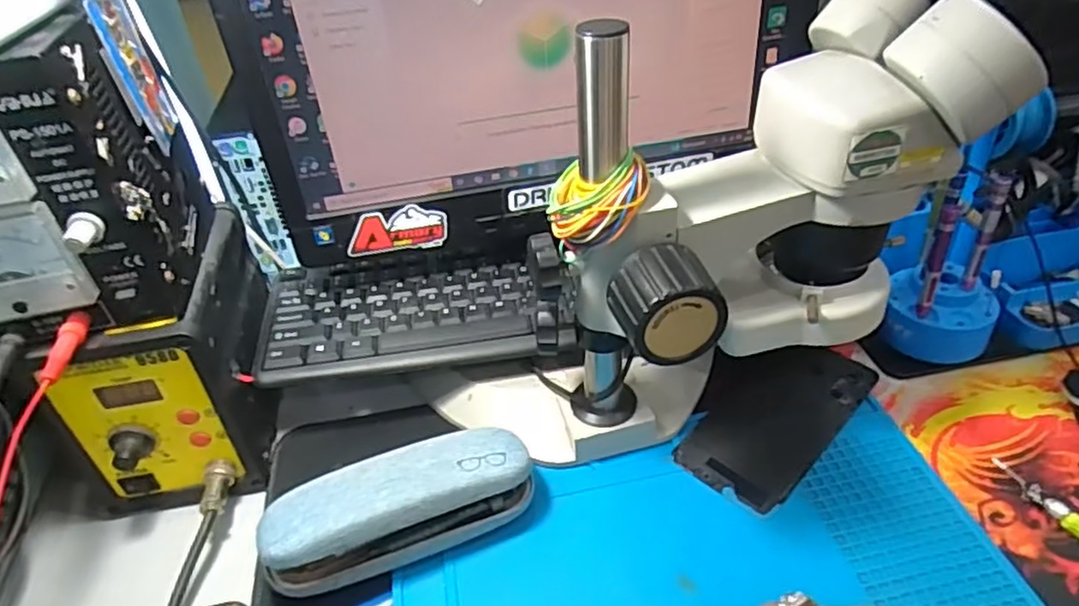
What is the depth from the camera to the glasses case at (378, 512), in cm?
39.3
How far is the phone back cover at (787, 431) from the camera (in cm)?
46.3
